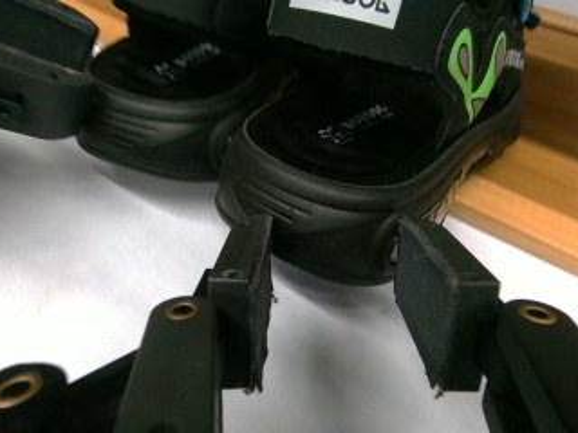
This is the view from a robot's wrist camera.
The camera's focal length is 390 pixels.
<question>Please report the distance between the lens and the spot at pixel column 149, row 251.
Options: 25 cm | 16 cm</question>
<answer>16 cm</answer>
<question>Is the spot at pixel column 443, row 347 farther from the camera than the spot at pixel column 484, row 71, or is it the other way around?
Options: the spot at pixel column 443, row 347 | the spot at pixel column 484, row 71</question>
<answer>the spot at pixel column 484, row 71</answer>
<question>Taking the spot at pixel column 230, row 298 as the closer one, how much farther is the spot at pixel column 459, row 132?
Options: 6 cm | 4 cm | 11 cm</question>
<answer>6 cm</answer>
